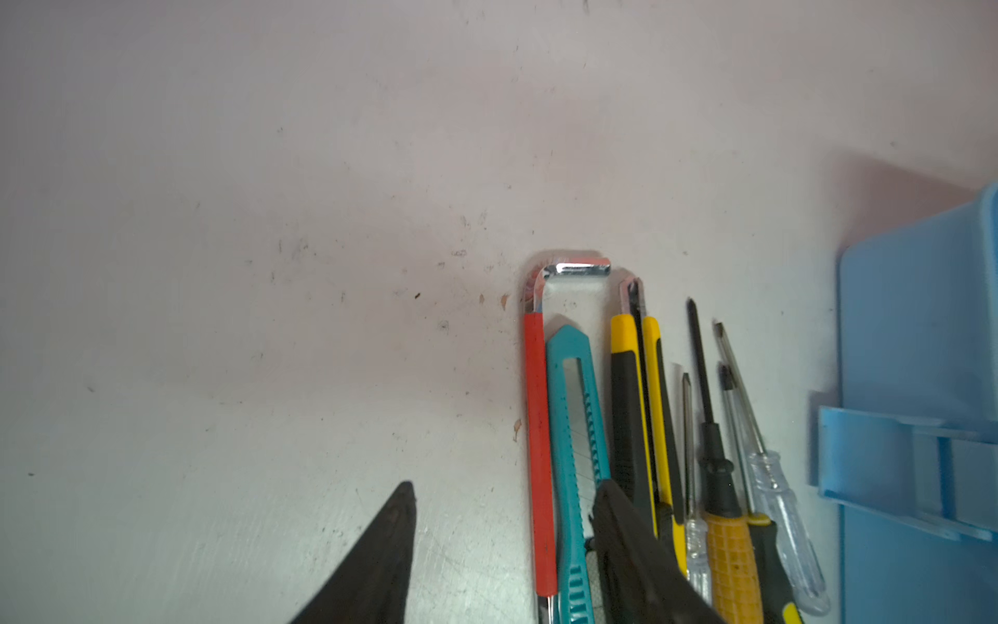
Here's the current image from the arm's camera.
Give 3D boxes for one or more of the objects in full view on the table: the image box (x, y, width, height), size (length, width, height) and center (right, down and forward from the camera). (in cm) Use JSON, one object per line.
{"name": "screwdriver", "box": [714, 322, 117, 294], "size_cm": [14.2, 1.8, 1.7], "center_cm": [14.4, 7.6, 19.2]}

